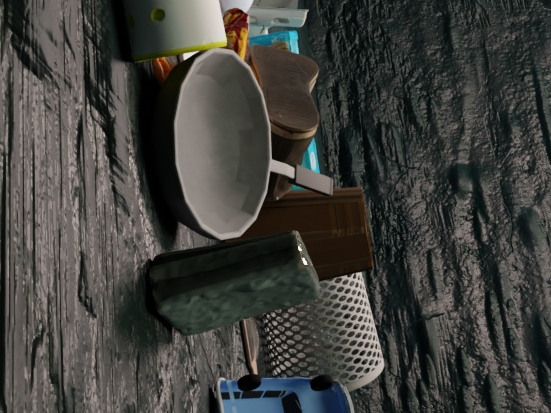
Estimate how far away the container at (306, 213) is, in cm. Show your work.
Edges: (240, 237), (371, 237)
Actual size ≈ 15.9 cm
Size in the image = 371 − 240 = 131 px
Focal length ≈ 920 px
Distance = focal length × actual size ÷ size in the image = 920 × 15.9 ÷ 131 = 111.7 cm
